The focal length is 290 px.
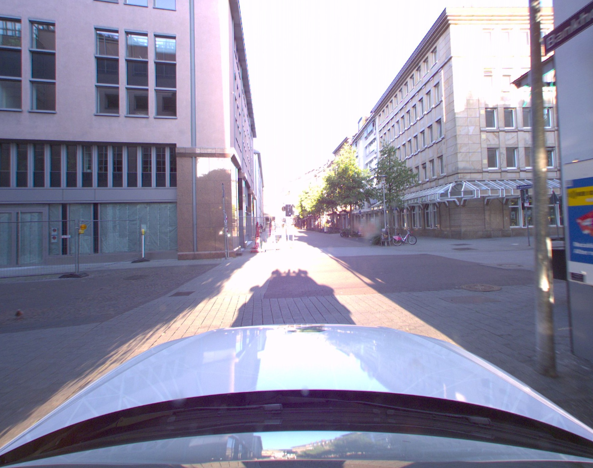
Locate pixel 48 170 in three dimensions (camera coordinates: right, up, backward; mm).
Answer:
(-11464, 2923, -13214)

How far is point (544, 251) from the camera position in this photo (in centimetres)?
277

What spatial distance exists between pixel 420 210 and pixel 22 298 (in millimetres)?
28697

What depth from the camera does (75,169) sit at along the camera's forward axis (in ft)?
45.2

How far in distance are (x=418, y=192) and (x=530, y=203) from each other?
26.0 m

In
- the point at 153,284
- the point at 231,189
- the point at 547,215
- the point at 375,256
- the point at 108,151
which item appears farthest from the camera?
the point at 108,151

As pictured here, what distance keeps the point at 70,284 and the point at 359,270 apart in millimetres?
9101

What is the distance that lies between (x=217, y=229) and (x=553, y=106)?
1336 cm

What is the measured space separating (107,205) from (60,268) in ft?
10.7

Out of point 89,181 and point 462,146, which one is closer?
point 89,181

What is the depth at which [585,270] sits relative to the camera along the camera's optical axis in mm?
2424

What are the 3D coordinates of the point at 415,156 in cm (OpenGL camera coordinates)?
(1176, 766, -2824)

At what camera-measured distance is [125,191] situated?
546 inches

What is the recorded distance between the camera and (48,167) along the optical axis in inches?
519

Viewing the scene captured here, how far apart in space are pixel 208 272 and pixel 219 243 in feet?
14.6

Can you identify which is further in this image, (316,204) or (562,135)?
(316,204)

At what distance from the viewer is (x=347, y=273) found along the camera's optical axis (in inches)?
358

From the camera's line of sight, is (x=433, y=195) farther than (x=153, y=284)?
Yes

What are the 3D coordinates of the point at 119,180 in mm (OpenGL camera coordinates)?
(-8539, 2586, -13836)

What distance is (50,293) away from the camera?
7.85 meters

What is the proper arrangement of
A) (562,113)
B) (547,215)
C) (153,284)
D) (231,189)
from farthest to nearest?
(231,189) > (153,284) > (562,113) > (547,215)

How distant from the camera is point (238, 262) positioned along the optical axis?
12429mm

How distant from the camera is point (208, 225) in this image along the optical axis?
1446cm
